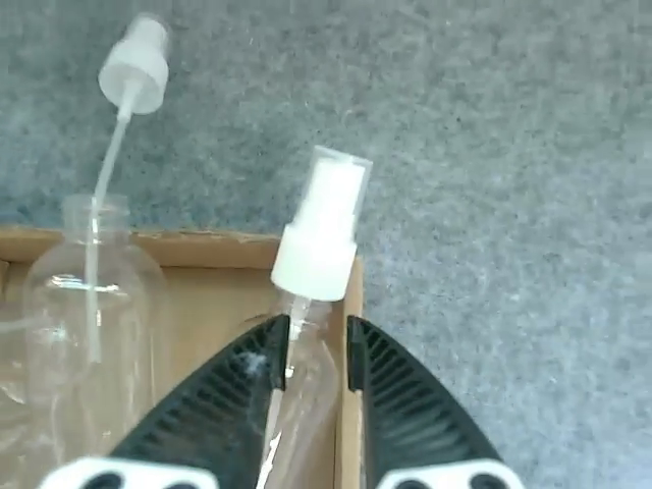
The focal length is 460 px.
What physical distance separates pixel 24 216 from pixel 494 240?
200 mm

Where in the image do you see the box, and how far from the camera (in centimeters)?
(205, 248), 16.3 centimeters

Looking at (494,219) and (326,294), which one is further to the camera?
(494,219)

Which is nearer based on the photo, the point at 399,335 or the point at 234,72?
the point at 399,335

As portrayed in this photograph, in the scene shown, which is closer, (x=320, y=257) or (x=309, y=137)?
(x=320, y=257)

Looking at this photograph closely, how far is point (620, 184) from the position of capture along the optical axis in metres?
0.20

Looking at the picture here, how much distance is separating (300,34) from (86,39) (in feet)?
0.32

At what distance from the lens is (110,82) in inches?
7.36

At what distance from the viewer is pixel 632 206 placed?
0.19 metres

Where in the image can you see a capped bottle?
(307, 402)

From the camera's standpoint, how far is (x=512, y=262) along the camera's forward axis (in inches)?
7.48

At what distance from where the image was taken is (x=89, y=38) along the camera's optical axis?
8.32 inches

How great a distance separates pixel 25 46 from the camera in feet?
0.69

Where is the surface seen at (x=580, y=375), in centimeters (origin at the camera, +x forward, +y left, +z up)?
(18.2, -9.6, -5.1)

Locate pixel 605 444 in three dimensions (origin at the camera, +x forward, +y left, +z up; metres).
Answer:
(0.178, -0.103, -0.077)

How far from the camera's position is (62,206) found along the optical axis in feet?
0.65

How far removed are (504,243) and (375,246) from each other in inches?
2.11

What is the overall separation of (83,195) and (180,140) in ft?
0.16

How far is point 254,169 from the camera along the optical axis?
19.9 cm
